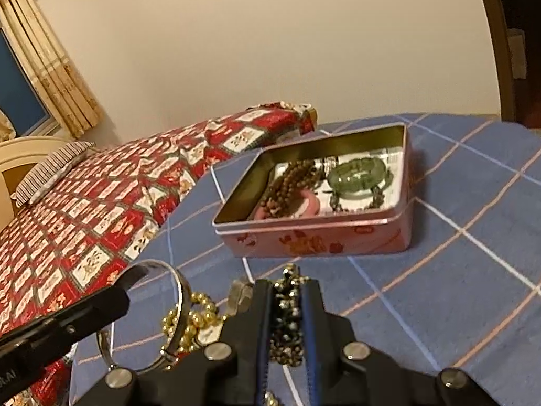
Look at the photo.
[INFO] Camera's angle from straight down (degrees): 60 degrees
